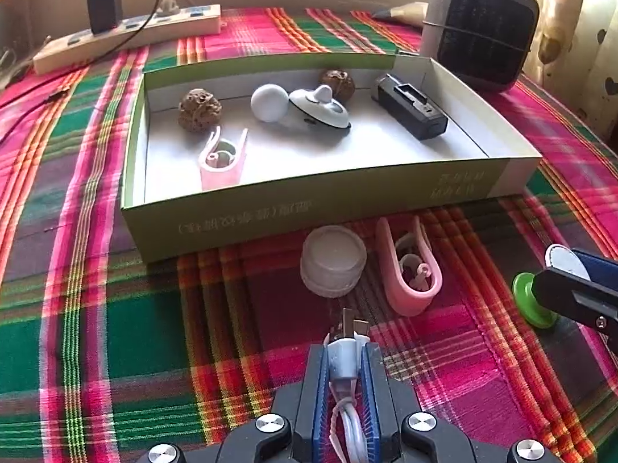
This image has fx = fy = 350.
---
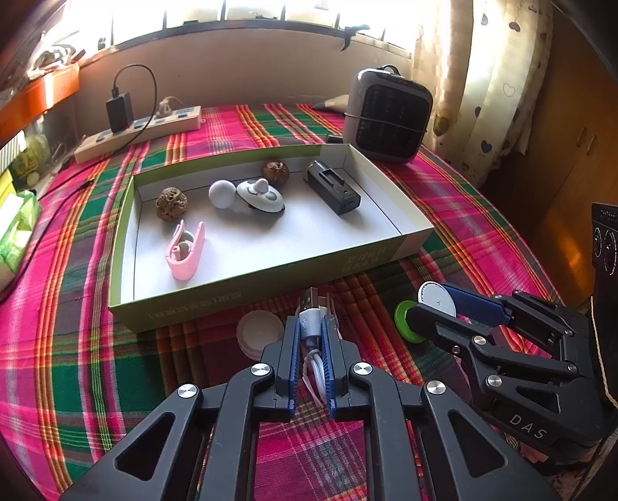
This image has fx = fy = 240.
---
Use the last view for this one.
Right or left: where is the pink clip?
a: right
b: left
b
